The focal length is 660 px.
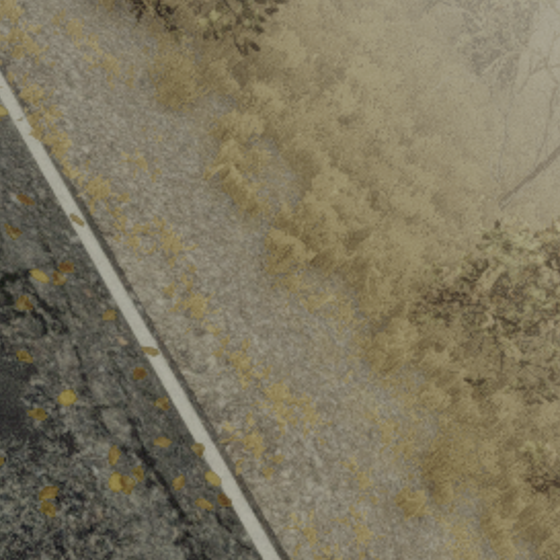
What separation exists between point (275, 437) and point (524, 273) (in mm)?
4164

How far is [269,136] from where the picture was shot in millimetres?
9705

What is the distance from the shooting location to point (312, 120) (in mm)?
9699

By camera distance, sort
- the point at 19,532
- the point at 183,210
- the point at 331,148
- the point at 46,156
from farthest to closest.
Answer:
the point at 331,148, the point at 183,210, the point at 46,156, the point at 19,532

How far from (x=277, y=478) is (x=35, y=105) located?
174 inches

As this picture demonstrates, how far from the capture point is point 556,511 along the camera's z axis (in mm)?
7542

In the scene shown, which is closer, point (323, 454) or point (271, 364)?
point (323, 454)

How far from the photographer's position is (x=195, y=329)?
6.45 meters

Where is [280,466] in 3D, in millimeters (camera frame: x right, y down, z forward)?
(0, 1755, 5916)

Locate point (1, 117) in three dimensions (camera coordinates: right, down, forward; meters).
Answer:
(-2.57, -1.40, 6.58)

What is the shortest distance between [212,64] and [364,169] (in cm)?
250

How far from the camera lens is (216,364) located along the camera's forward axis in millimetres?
6306

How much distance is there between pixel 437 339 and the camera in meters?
8.84

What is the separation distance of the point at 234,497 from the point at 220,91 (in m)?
5.92

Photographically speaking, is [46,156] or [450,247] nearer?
[46,156]

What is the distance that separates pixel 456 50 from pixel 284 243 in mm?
10285

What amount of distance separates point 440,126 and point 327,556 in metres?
9.39

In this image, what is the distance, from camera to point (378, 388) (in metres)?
7.47

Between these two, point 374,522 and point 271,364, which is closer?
point 374,522

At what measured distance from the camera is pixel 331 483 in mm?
6155

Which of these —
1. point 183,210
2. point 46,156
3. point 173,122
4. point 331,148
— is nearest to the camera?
point 46,156

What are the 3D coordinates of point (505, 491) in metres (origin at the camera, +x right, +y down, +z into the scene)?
(2.67, 2.49, 7.35)

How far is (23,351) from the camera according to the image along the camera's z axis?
4.99 meters
